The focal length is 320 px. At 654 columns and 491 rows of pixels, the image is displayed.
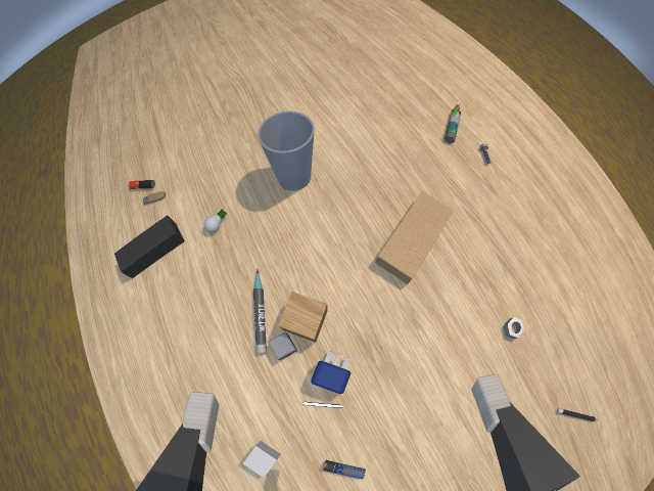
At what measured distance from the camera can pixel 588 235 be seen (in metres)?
0.441

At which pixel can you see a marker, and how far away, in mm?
[260,316], 395 mm

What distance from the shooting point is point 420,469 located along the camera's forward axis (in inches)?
12.92

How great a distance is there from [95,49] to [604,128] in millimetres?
2958

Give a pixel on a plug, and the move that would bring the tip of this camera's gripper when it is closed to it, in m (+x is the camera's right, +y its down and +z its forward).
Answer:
[331,374], offset (-0.003, 0.089, 0.234)

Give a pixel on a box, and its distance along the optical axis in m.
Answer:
(414, 237), 0.415 m

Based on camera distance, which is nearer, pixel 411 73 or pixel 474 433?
pixel 474 433

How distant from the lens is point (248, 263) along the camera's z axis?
1.427ft

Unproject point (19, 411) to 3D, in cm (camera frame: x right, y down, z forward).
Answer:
(-167.3, 90.5, 101.5)

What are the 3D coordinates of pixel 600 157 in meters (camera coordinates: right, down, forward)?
(1.817, -0.588, 1.549)

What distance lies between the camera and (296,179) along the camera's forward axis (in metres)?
0.444

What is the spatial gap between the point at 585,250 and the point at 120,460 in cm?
173.1

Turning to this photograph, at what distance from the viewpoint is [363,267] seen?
430 millimetres

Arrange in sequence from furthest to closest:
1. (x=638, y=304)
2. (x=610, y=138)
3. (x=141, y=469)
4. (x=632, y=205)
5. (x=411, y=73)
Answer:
(x=610, y=138) → (x=632, y=205) → (x=411, y=73) → (x=638, y=304) → (x=141, y=469)

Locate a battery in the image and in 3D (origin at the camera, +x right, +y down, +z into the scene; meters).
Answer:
(343,470), at (0.020, 0.267, 0.320)

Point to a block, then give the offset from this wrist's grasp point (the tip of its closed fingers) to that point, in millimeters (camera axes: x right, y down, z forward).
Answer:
[304,316], offset (-35, 25, 255)

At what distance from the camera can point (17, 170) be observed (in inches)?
63.79

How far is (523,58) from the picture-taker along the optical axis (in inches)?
74.90

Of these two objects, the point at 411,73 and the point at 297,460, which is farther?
the point at 411,73

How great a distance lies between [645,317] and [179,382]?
787mm

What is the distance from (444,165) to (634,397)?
54.1 cm

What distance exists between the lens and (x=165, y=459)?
0.079m
